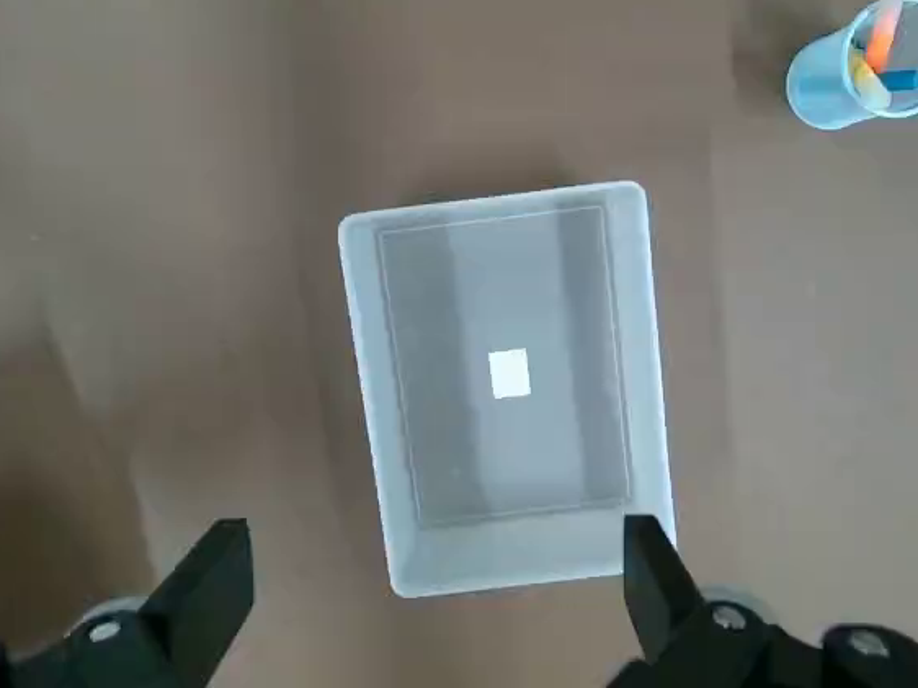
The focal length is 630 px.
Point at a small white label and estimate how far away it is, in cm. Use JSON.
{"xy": [510, 373], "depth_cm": 60.3}
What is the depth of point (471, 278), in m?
0.592
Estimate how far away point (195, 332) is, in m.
0.602
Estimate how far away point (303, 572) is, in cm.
63.1
